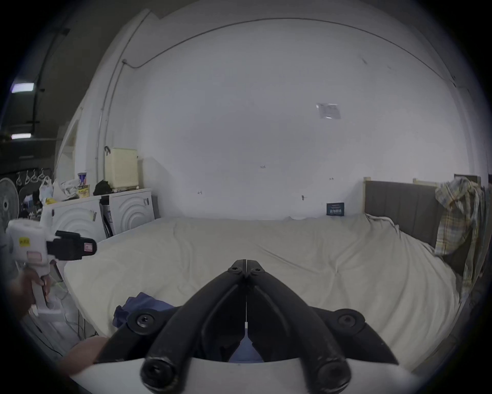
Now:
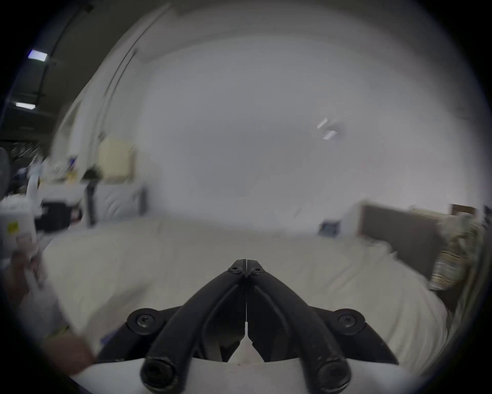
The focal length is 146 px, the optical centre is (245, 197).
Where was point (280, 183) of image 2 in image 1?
[283, 171]
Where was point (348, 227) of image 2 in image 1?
[352, 205]
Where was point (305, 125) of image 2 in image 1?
[300, 113]
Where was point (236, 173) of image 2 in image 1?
[240, 167]
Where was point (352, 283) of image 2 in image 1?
[357, 255]
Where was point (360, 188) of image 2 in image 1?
[361, 167]
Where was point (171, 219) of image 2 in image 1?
[184, 217]
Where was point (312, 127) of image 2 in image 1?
[307, 114]
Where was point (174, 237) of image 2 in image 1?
[190, 232]
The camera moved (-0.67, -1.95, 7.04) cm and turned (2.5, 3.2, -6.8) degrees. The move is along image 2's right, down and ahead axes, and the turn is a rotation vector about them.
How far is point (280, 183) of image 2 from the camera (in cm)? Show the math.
In image 1: (283, 171)
Lens distortion: small
Without the rotation = (283, 171) rotated by (-2.5, -3.2, 6.8) degrees = (277, 182)
Parallax in x = 277 - 280 = -3 px, too small to triangulate
Estimated depth ~ 118.8 cm
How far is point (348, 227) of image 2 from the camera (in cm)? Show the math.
In image 1: (352, 205)
Lens distortion: too large to triangulate
Estimated depth ~ 107.0 cm
